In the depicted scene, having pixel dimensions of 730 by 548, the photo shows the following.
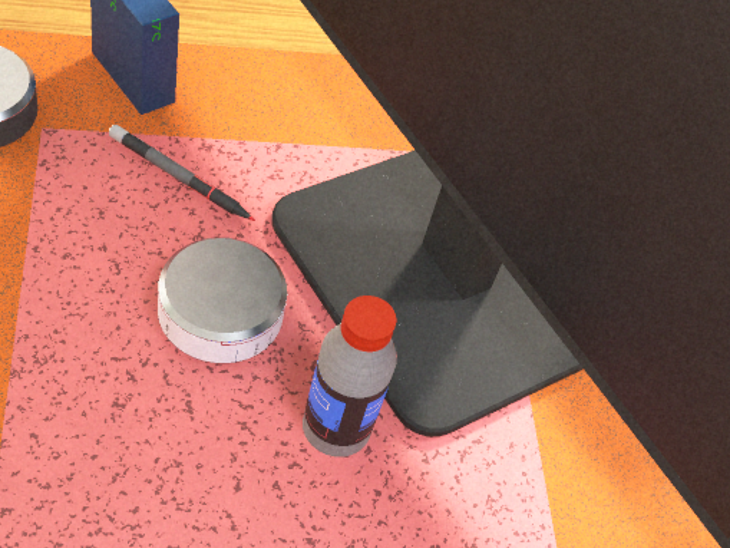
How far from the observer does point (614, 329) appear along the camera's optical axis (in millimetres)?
645

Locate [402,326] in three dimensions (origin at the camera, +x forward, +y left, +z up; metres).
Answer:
(0.780, -0.026, -0.036)

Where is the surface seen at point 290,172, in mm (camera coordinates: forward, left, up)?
(860, 57, 77)

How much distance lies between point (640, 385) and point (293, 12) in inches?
60.07

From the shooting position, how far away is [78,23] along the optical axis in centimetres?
193.0

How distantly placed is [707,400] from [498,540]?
0.18 meters

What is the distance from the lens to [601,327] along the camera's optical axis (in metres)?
0.66

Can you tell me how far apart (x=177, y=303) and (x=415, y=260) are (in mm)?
183

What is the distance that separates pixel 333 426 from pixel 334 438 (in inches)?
0.53

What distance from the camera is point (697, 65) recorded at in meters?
0.52

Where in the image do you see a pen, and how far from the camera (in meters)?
(178, 171), 0.829 meters

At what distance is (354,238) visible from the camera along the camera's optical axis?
819 millimetres

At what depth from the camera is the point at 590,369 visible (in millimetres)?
680

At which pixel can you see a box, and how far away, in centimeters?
(134, 32), 81.4 centimeters

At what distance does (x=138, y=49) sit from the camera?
32.29 inches

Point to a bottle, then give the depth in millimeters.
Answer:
(352,378), 650 millimeters

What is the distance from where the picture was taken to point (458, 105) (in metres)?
0.71
